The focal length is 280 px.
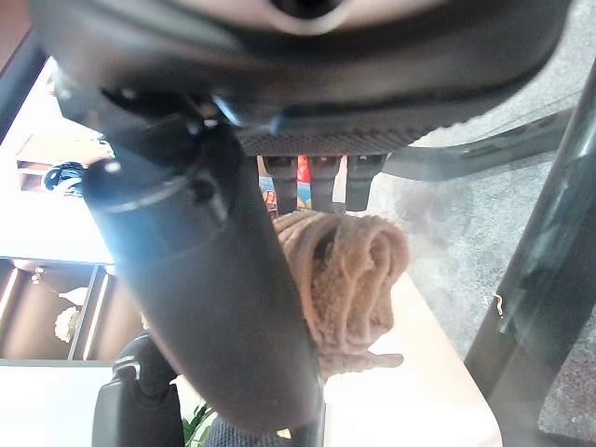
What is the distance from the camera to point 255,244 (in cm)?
6.3

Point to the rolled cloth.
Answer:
(350, 271)

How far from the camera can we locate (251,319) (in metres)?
0.069

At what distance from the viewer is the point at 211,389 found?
77 mm

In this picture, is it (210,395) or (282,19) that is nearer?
(282,19)

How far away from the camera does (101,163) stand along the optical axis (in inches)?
2.08

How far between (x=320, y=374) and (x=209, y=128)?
3.41 inches

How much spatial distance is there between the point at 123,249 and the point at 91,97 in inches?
1.06

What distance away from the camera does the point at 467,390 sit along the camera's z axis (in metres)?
0.251

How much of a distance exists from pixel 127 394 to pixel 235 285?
0.408ft

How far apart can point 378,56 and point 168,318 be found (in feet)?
0.214

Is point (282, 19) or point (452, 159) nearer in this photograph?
point (282, 19)

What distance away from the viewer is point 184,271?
5.8 cm

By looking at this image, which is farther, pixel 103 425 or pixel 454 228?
pixel 454 228

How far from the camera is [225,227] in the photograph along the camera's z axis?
0.188 feet

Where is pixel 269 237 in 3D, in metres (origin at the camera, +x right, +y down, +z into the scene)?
(-0.007, 0.001, 0.067)

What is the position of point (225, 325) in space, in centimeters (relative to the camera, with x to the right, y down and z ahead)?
(-1.7, 2.2, 6.7)

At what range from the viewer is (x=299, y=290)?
0.283ft
